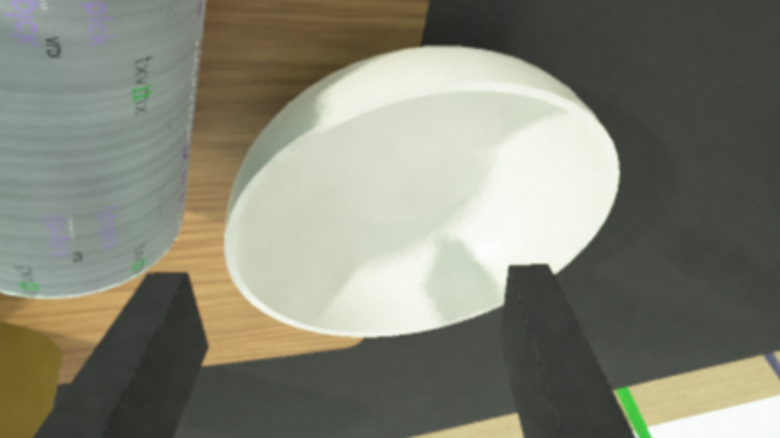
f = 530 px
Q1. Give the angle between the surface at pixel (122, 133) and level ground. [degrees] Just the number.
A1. 35

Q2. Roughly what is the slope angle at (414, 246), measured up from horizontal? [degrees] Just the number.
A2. 43

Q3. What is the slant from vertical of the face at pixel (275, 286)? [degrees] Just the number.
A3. 8

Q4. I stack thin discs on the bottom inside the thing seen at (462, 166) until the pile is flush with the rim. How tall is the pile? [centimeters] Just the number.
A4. 3.5

